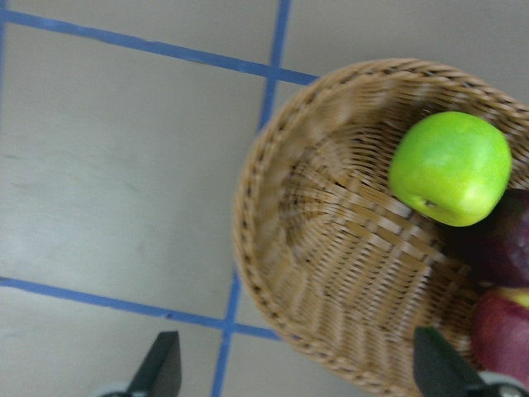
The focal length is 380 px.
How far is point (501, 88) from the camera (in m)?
0.332
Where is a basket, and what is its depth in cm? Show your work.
Pixel: (249, 240)
Opposite edges: (321, 363), (427, 62)
Apparent size = sqrt((427 - 321)^2 + (363 - 62)^2) = 319 px
True size ≈ 23.6 cm
Depth = focal length * true size / apparent size = 380 * 23.6 / 319 = 28.1 cm
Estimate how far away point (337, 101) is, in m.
0.281
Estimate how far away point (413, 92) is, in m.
0.285
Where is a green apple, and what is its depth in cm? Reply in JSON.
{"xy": [450, 169], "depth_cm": 27.3}
